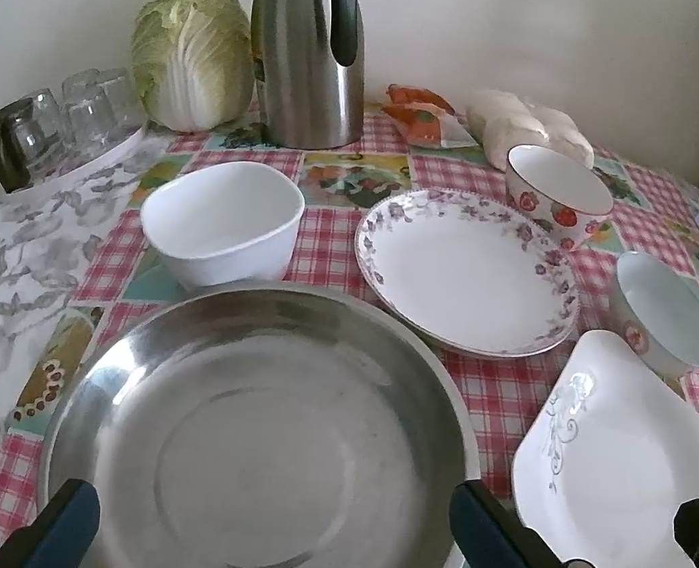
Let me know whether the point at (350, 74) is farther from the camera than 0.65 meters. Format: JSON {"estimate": false}
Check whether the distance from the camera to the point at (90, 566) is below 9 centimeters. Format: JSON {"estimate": false}
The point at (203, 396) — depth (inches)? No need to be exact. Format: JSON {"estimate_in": 9}
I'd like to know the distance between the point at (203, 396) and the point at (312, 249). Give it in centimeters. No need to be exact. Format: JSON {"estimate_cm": 15}
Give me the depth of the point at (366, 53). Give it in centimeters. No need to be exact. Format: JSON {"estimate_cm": 57}
